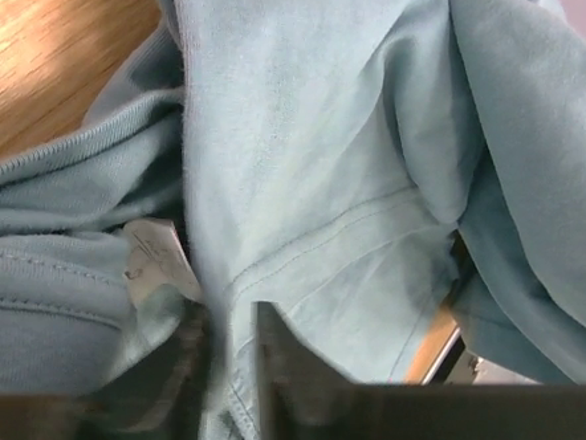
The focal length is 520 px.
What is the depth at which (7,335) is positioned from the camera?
0.10 m

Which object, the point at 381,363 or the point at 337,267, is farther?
the point at 381,363

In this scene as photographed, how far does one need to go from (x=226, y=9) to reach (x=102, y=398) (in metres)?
0.09

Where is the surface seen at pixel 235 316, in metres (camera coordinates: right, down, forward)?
(-0.019, 0.032, 0.170)

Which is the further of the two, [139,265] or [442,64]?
[442,64]

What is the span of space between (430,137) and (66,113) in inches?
5.96

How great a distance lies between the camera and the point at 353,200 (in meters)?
0.23

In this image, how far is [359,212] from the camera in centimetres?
23.3

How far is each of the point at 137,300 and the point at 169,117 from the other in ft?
0.15

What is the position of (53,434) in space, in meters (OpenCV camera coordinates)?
(-0.015, 0.013, 0.031)

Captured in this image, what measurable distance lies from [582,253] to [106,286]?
17.2 cm

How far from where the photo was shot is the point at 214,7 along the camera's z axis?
0.379 ft

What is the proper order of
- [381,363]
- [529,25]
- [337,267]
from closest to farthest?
[529,25] → [337,267] → [381,363]

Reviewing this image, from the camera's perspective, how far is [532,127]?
195 mm

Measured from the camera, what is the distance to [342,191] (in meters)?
0.22

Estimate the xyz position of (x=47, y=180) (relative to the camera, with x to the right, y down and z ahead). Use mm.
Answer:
(-53, -9, 109)

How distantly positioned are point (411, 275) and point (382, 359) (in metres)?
0.06

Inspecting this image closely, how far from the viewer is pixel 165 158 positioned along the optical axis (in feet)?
0.43

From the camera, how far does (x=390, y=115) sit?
0.726 ft

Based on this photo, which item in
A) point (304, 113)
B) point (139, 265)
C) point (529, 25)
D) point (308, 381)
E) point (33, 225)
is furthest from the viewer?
point (529, 25)

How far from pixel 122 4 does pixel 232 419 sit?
0.14 meters

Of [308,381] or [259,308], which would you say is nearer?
[308,381]

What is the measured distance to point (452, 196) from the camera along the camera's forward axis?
25.1 cm
